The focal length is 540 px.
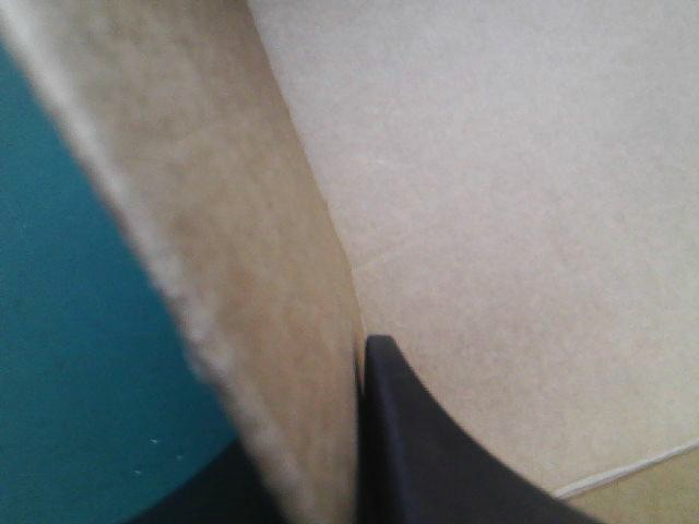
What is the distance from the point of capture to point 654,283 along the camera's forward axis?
166mm

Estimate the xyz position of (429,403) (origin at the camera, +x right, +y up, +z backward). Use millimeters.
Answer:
(14, -27, -88)

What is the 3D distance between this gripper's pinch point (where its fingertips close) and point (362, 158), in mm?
78

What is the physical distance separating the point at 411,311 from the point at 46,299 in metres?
0.12

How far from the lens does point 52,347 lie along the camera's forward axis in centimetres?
19.1

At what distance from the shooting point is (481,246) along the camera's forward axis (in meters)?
0.17

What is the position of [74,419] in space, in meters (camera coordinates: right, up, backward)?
(-0.096, -0.066, -0.194)

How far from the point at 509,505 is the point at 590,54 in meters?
0.14

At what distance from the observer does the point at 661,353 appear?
169 mm

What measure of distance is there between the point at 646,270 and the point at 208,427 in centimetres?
15.2

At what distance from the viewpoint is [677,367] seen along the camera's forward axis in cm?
16.9

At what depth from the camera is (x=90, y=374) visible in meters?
0.19

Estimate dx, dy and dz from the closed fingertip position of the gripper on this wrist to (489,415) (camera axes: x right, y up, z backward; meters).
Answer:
(0.046, -0.028, -0.058)

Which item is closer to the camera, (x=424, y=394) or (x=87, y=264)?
(x=424, y=394)

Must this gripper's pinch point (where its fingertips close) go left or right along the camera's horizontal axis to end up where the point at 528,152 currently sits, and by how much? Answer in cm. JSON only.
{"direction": "right", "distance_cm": 5.4}

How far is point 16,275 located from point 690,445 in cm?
22.9

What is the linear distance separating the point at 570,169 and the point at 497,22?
0.05m

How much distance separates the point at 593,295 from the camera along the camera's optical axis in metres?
0.17

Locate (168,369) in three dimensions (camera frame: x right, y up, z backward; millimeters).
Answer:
(-61, -47, -187)

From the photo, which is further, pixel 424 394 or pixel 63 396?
pixel 63 396

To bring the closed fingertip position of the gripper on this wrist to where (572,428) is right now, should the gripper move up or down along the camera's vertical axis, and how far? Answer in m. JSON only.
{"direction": "down", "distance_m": 0.031}

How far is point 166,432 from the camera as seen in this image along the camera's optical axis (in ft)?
0.63

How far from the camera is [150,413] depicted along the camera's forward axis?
191 mm

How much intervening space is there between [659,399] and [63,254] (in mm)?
199

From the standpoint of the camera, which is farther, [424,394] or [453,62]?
[453,62]
